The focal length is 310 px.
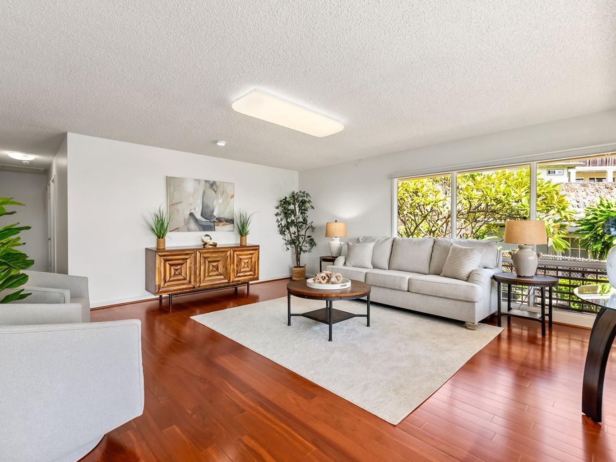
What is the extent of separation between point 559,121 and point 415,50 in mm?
2710

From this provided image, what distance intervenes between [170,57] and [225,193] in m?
3.69

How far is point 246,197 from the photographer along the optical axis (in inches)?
248

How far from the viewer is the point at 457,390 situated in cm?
226

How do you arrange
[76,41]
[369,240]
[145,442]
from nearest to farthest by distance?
[145,442] → [76,41] → [369,240]

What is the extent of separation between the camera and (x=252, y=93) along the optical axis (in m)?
2.87

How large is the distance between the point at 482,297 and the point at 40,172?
30.6ft

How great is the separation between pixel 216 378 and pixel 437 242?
3.53 meters

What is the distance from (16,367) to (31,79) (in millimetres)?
2583

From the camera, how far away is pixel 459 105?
3.31 metres

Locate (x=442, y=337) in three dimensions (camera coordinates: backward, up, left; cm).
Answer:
(-332, -112, -141)

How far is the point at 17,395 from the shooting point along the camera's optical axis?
1.28 metres

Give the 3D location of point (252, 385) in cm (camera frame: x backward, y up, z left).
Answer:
(-231, -114, 41)

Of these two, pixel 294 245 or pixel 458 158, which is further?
pixel 294 245

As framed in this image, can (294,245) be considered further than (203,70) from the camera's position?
Yes

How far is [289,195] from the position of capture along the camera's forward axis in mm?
7113

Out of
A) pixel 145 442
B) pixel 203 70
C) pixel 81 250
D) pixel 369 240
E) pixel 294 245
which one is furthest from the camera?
pixel 294 245

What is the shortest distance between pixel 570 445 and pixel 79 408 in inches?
97.9

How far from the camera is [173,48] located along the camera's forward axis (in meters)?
2.21

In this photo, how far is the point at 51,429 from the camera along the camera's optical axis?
1.36 metres

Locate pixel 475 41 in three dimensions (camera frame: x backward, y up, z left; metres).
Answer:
(-2.15, 1.28, -1.13)

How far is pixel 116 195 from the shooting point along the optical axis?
183 inches
